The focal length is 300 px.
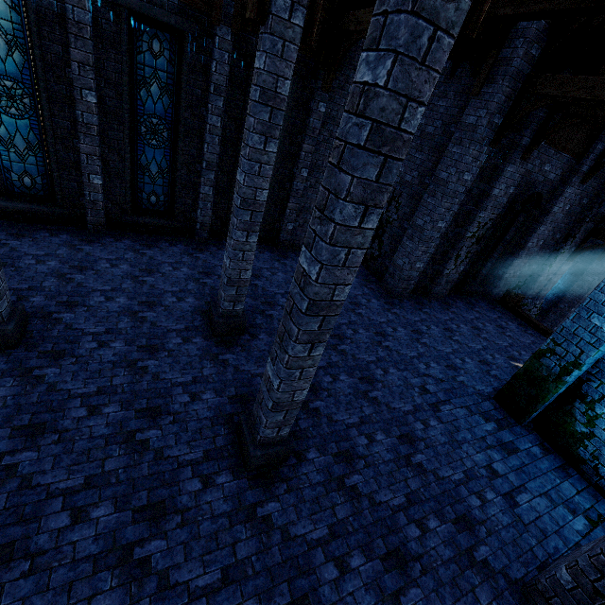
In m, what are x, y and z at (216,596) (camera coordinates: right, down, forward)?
(-0.97, 3.32, 3.42)

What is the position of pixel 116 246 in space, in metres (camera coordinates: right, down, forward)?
(-5.37, -1.63, 8.74)

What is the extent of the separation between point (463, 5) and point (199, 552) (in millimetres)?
5777

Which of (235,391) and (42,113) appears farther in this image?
(42,113)

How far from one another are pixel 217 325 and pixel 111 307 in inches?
94.4

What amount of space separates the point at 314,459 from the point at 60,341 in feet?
16.6

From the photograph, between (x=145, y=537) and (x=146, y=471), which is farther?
(x=146, y=471)

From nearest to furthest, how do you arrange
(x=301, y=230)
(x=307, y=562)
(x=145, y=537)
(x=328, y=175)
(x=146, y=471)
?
(x=328, y=175) → (x=145, y=537) → (x=307, y=562) → (x=146, y=471) → (x=301, y=230)

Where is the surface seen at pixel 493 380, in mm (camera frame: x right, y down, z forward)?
(5384, 2193, 8508)

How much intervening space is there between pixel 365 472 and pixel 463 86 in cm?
1057

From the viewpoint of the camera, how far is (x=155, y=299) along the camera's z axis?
24.0 ft

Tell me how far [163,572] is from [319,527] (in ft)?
6.57

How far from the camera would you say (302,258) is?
10.4ft

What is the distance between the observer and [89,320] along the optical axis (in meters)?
6.18

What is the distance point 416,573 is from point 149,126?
36.8 feet

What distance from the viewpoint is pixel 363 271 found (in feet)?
40.3

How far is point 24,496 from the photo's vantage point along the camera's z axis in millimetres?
3658

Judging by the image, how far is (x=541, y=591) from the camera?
410 centimetres

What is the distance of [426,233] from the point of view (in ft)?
31.8

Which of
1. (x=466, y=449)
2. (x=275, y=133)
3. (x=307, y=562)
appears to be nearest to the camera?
(x=307, y=562)

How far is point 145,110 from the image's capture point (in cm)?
815

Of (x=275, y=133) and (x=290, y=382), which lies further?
(x=275, y=133)

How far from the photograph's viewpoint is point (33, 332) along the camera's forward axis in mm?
5590
